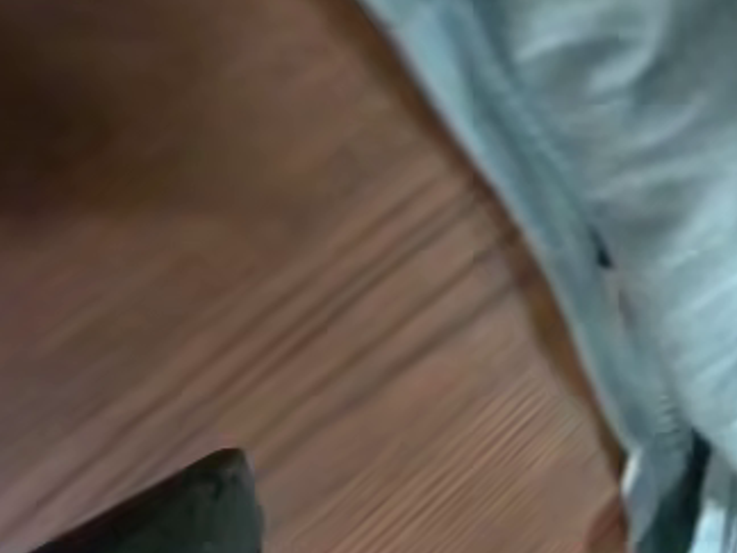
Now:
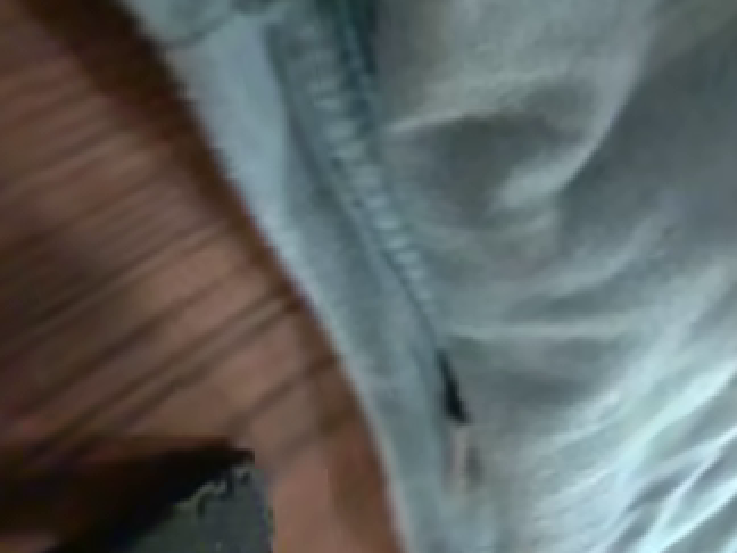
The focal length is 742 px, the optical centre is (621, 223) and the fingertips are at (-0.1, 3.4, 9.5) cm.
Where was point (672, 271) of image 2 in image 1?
[725, 125]
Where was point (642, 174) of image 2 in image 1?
[695, 65]
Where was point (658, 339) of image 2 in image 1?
[724, 178]
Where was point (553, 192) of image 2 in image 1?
[628, 83]
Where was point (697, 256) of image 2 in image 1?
out of view
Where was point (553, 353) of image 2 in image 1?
[651, 198]
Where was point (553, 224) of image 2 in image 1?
[631, 104]
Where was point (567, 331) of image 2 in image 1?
[653, 176]
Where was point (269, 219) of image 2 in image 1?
[458, 125]
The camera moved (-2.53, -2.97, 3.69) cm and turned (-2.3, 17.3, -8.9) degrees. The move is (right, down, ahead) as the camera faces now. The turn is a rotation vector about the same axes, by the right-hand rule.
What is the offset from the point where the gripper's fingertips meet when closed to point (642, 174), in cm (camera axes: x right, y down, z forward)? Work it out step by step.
Same point in image 1: (695, 65)
Lens distortion: small
Corrected for the turn = (695, 65) rotated by (2.3, -17.3, 8.9) degrees = (496, 28)
Parallax in x = 496 - 642 = -146 px
Pixels from centre = 496 - 621 = -125 px
Depth = (focal length * move right - pixels from centre * move ahead) / parallax = (742 * (-2.53) - (-125) * 3.69) / (-146) = (-1877.26 - (-461.25)) / (-146) = -1416.01 / (-146) = 9.7 cm
Right of the camera = (x - centre x) * depth / focal length = (642 - 621) * 9.7 / 742 = 0.3 cm
Down from the camera = (y - centre y) * depth / focal length = (174 - 223) * 9.7 / 742 = -0.6 cm
From the fingertips = (right, down, depth) - fingertips = (0.3, -0.6, 9.7) - (-0.1, 3.4, 9.5) = (0.4, -4.0, 0.2) cm
Is that point where the fingertips would close? no
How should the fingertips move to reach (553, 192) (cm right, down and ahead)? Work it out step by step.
Same point in image 1: (628, 83)
Lens distortion: small
Corrected for the turn = (628, 83) rotated by (2.3, -17.3, 8.9) degrees = (423, 30)
Parallax in y = 30 - 192 = -162 px
Pixels from centre = 30 - 223 = -193 px
Depth = (focal length * move down - pixels from centre * move ahead) / parallax = (742 * (-2.97) - (-193) * 3.69) / (-162) = (-2203.74 - (-712.17)) / (-162) = -1491.57 / (-162) = 9.2 cm
Right of the camera = (x - centre x) * depth / focal length = (553 - 621) * 9.2 / 742 = -0.8 cm
Down from the camera = (y - centre y) * depth / focal length = (192 - 223) * 9.2 / 742 = -0.4 cm
From the fingertips = (right, down, depth) - fingertips = (-0.8, -0.4, 9.2) - (-0.1, 3.4, 9.5) = (-0.7, -3.8, -0.3) cm
Is that point where the fingertips would close? no
